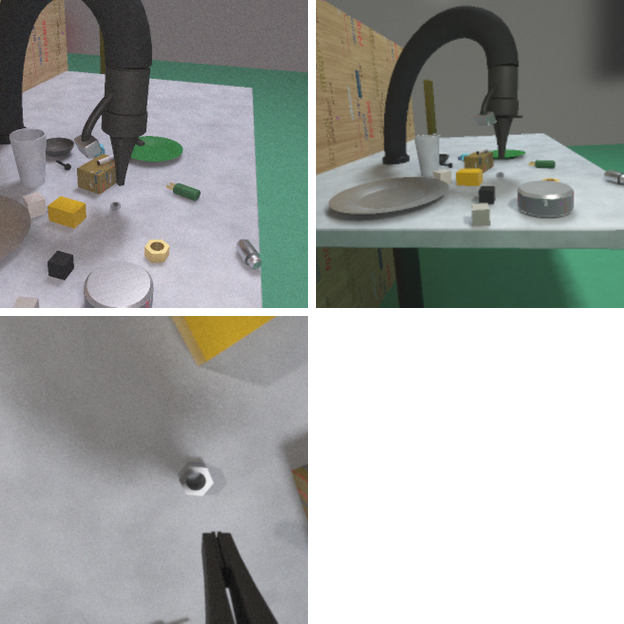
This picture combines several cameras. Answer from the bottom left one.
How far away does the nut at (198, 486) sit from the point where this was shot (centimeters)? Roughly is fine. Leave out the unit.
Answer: 13
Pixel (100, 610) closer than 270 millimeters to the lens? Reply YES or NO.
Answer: YES
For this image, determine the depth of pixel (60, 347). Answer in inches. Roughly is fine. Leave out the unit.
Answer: 5
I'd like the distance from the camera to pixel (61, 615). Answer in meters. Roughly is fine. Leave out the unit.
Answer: 0.18
